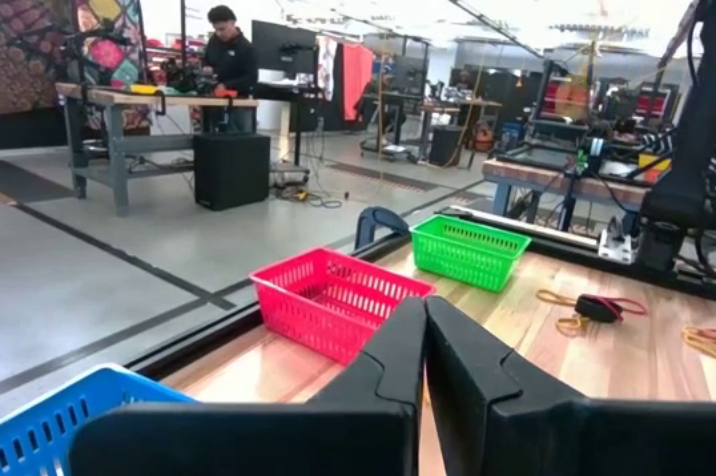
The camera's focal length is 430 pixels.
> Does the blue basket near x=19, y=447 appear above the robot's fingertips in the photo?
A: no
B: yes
A
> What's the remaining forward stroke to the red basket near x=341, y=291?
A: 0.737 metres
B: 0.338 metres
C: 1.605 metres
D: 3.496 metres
B
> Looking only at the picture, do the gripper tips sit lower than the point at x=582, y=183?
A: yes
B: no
A
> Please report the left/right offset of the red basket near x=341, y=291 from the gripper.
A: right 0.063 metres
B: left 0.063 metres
B
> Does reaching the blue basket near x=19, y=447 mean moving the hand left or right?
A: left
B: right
A
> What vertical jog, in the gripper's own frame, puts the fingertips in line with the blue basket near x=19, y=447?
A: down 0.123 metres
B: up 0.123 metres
A
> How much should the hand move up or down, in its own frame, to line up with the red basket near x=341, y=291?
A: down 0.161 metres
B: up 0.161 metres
A
